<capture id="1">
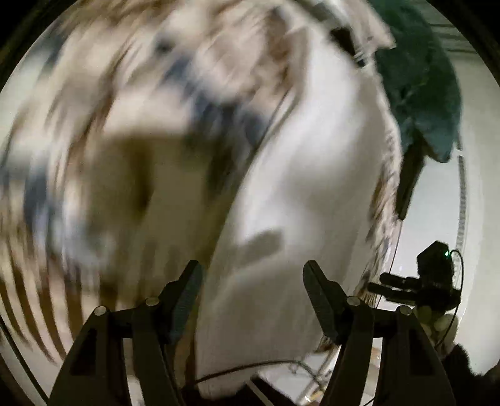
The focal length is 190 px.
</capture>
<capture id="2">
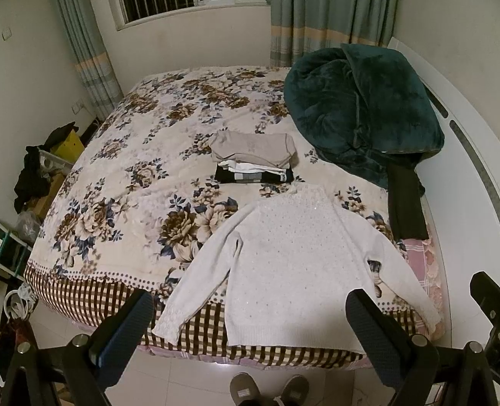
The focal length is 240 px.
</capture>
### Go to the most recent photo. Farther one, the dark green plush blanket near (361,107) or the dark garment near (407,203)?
dark green plush blanket

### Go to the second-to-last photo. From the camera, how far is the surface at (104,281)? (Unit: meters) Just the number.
0.112

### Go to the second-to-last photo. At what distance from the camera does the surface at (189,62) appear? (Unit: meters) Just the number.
0.129

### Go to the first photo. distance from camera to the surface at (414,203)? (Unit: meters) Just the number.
0.608

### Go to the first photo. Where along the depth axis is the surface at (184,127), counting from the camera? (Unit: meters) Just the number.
0.139

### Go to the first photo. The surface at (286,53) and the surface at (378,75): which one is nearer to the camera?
surface at (286,53)

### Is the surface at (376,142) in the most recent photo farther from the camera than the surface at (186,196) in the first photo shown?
yes

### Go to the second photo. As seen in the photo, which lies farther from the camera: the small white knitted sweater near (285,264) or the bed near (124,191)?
bed

